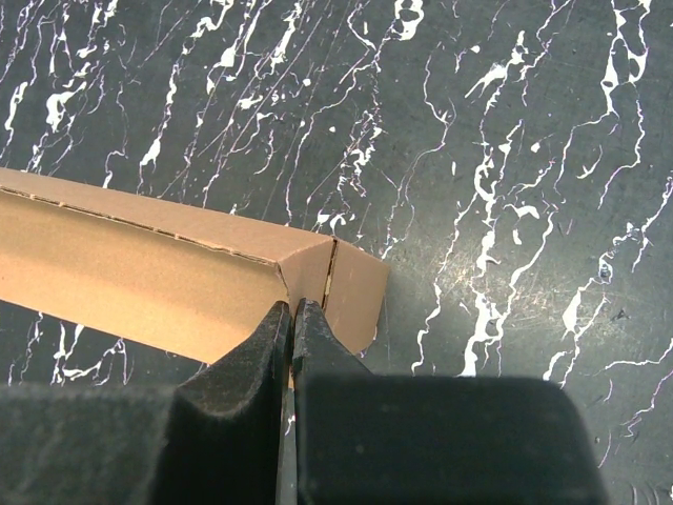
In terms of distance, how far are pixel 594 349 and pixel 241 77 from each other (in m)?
0.35

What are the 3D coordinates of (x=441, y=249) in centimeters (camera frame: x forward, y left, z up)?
(34.7, -7.8, 0.2)

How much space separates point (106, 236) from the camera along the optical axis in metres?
0.20

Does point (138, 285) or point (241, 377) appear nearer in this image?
point (241, 377)

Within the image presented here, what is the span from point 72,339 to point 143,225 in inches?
12.23

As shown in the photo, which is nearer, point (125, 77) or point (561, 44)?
point (561, 44)

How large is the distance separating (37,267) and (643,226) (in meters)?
0.37

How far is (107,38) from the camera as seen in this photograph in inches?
17.12

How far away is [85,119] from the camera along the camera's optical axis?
43.1 cm

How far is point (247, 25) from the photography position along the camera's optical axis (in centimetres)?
40.3

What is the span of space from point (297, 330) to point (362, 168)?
0.875ft

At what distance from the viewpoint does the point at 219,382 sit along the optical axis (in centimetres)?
8.0

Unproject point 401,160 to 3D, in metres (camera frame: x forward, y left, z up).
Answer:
(0.361, -0.050, 0.072)

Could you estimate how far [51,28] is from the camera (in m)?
0.45

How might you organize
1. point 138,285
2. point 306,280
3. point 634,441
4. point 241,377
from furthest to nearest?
1. point 634,441
2. point 138,285
3. point 306,280
4. point 241,377

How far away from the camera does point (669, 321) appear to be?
311mm

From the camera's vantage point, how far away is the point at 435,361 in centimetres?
33.9

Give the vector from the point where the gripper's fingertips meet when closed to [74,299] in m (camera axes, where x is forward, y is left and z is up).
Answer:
(0.051, 0.104, -0.002)

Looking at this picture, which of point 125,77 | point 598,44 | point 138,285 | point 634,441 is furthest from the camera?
point 125,77

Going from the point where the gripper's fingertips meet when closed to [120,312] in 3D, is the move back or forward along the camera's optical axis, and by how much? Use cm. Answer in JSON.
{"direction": "forward", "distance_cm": 4.5}

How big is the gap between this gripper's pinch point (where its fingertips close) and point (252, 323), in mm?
40

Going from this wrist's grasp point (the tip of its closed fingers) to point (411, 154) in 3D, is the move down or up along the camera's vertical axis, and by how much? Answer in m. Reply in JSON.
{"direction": "up", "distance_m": 0.096}

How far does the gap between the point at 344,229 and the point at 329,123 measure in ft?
0.29

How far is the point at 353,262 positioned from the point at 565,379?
0.19 m

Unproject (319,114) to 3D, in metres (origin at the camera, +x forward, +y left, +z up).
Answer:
(0.379, 0.015, 0.115)

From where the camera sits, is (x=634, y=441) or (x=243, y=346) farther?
(x=634, y=441)

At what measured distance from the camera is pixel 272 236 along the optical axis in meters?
0.18
